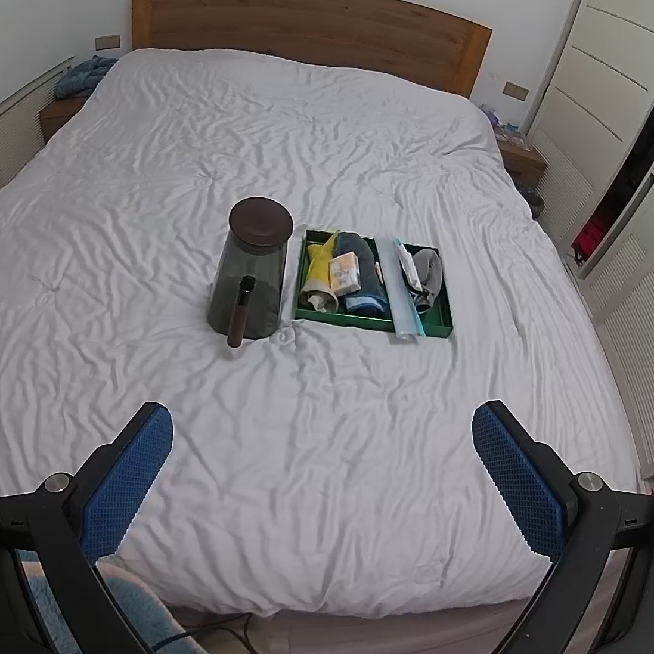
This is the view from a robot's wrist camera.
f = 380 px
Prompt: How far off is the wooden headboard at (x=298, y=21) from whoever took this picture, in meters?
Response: approx. 1.384 meters

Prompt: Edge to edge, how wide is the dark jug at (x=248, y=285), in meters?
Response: approx. 0.097 meters

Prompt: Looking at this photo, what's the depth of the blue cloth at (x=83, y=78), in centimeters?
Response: approx. 139.9 centimeters

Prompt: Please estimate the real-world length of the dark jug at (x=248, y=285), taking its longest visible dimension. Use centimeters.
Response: approx. 21.1 centimeters

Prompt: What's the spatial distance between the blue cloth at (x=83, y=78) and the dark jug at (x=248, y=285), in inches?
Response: approx. 71.7 inches

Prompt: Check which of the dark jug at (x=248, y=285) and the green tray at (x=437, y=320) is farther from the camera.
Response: the green tray

